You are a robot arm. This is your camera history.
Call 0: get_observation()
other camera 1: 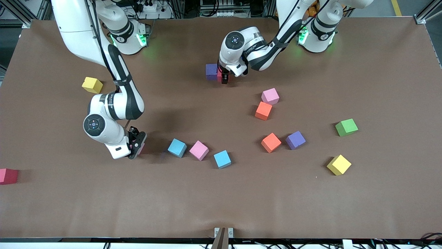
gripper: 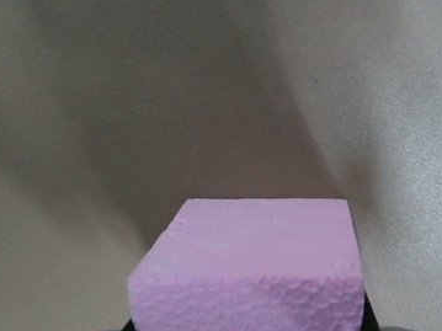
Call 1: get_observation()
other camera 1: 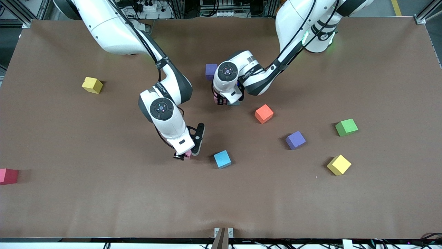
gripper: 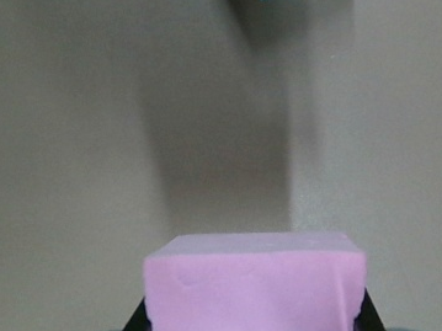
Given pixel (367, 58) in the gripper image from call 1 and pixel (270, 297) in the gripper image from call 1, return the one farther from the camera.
Pixel (367, 58) in the gripper image from call 1 is more distant.
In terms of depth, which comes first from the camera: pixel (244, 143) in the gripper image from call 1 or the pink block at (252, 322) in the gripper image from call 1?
The pink block at (252, 322) in the gripper image from call 1, it seems.
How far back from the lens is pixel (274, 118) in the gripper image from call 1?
I'd estimate 26 cm.
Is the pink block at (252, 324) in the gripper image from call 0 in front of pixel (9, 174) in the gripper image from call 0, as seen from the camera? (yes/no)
Yes.
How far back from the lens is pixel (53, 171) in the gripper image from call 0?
The camera is 19 cm from pixel (53, 171) in the gripper image from call 0.
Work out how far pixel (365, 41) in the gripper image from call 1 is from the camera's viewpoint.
I'd estimate 25 cm.
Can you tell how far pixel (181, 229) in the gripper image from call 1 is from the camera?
Around 27 cm.
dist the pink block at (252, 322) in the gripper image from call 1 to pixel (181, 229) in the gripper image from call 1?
That's roughly 15 cm.
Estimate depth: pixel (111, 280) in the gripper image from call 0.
About 20 cm from the camera.
